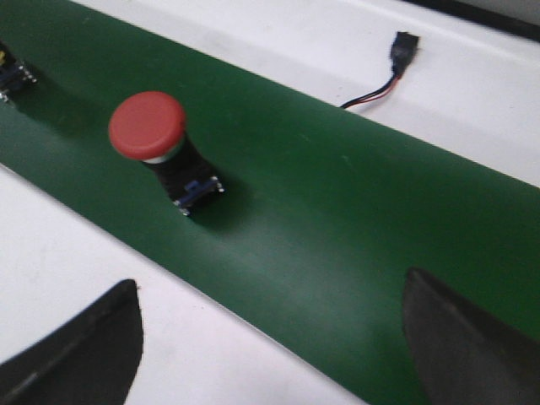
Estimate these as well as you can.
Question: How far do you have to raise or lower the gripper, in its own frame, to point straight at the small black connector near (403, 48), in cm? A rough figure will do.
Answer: 6 up

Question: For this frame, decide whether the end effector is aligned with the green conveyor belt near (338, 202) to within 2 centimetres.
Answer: no

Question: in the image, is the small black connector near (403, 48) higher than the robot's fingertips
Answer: yes

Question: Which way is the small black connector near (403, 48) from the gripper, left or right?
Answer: right

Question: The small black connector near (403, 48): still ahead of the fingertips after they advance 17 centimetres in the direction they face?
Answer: yes

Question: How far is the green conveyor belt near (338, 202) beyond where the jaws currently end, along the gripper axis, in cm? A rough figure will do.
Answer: 13

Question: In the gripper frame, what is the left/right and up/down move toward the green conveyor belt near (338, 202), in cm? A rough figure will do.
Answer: 4 right, 2 down

